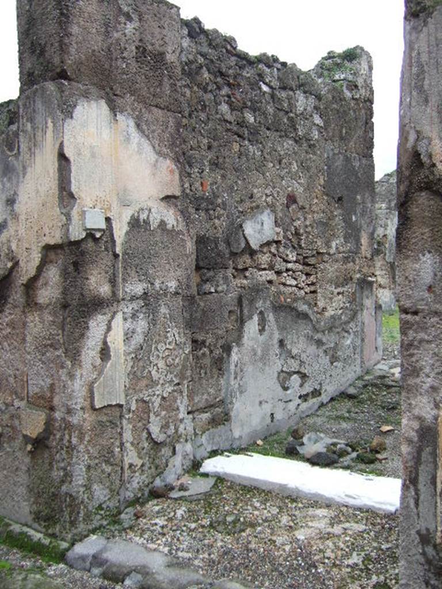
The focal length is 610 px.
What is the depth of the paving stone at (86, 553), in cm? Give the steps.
Endpoints: (95, 535), (73, 568)
Actual size ≈ 16.1 cm
Apparent size = √((95 - 73)² + (568 - 535)²) = 40 px
Distance = focal length · actual size / apparent size = 610 · 16.1 / 40 = 245.5 cm
